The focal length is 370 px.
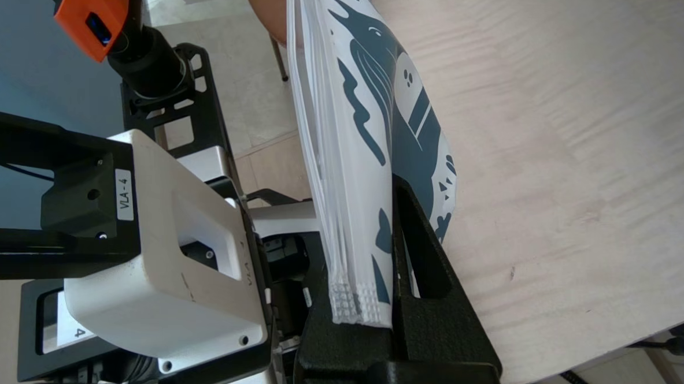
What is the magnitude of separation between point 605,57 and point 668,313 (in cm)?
21.4

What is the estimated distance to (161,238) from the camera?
11.04 inches

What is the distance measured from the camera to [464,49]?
0.352m

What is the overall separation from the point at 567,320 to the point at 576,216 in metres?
0.077

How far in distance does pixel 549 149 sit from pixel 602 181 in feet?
0.146

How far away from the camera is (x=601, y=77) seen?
1.032 feet

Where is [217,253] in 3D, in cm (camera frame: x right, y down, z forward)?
(-15.5, 7.7, 46.4)

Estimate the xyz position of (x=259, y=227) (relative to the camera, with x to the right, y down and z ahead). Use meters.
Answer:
(-0.193, 0.083, 0.877)

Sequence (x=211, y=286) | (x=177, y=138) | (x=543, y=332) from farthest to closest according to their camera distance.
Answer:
1. (x=177, y=138)
2. (x=211, y=286)
3. (x=543, y=332)

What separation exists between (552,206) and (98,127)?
42.43 inches

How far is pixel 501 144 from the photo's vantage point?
31.0 cm

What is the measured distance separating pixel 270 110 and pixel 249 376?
1.079 m

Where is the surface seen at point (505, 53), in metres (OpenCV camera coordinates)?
(0.151, -0.128, 0.341)

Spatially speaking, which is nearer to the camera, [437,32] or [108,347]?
[437,32]

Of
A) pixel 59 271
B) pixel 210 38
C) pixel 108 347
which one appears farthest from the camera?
pixel 210 38

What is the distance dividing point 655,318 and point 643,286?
2.1 cm

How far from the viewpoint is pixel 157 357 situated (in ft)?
1.477

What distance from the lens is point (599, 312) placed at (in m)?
0.250

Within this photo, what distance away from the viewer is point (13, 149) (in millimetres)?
238

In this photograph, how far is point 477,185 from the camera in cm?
30.1

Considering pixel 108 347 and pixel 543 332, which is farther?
pixel 108 347

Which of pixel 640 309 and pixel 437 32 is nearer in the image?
pixel 640 309

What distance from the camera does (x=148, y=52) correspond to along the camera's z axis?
1.748ft
